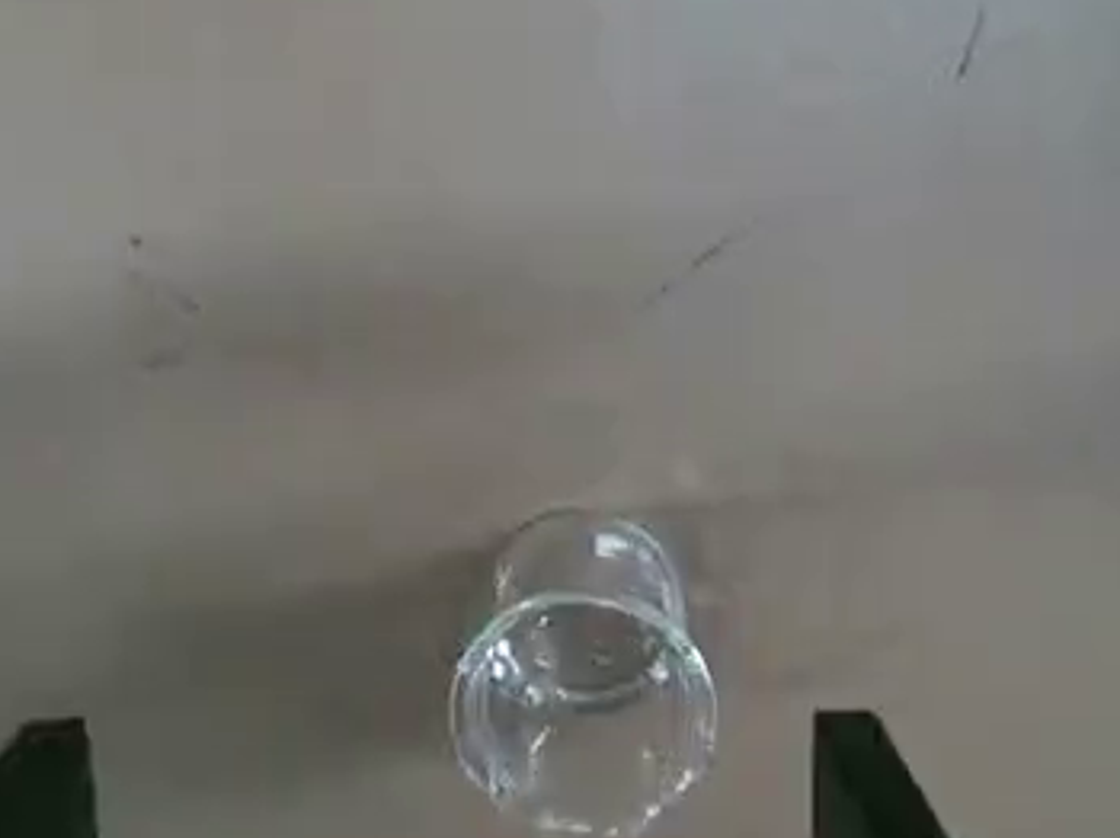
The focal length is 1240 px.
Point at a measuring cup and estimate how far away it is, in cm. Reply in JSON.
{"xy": [587, 673], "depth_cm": 29.2}
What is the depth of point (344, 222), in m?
0.282
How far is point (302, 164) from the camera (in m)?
0.281
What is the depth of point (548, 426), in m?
0.287
